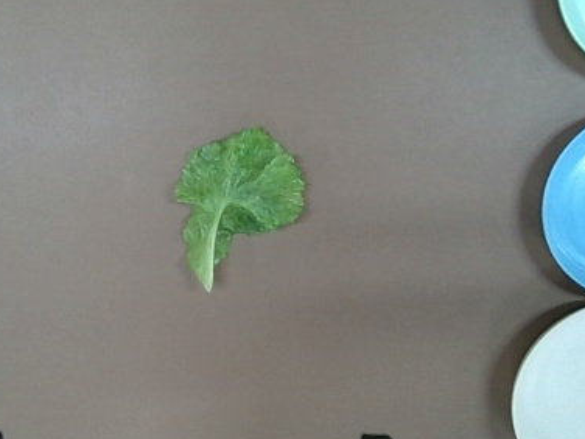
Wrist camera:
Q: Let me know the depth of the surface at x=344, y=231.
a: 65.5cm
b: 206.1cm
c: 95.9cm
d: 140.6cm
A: a
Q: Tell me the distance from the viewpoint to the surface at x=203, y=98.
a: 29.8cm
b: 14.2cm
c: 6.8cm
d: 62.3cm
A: d
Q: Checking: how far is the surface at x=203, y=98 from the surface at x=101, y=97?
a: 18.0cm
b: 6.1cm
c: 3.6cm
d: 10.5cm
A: d
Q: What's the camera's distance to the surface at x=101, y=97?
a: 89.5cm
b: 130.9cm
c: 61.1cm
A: c
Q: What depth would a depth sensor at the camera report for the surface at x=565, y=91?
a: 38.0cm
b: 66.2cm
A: b
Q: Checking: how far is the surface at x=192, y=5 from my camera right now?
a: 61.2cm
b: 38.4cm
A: a
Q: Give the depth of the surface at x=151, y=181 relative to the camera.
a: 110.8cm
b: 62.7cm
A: b
